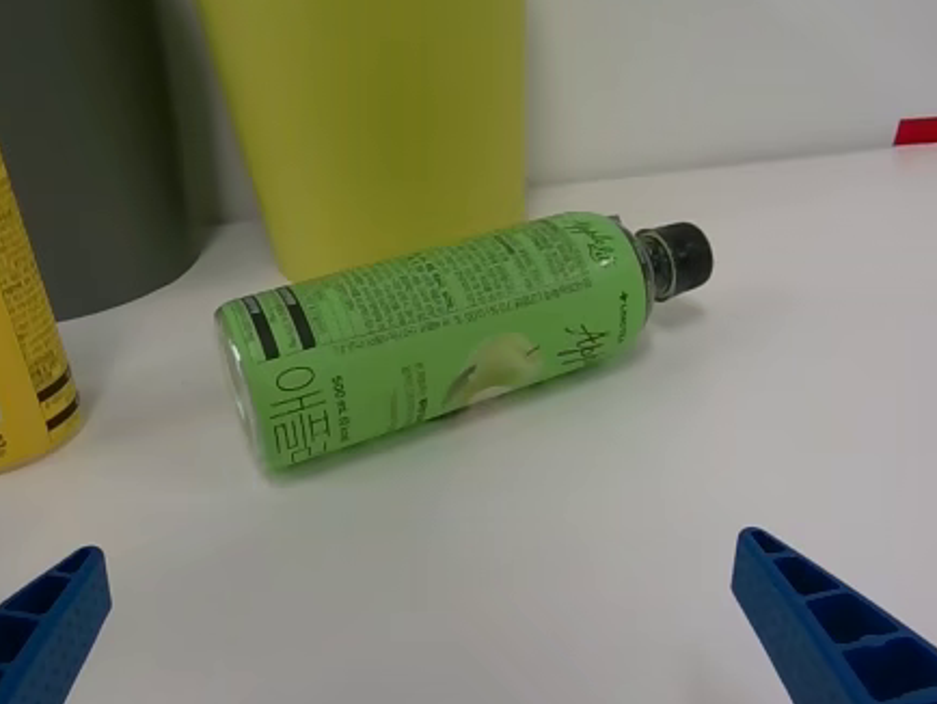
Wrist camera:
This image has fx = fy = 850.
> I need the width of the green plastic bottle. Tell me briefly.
Best guess: 61 mm.
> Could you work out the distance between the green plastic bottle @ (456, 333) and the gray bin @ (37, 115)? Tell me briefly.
approx 280 mm
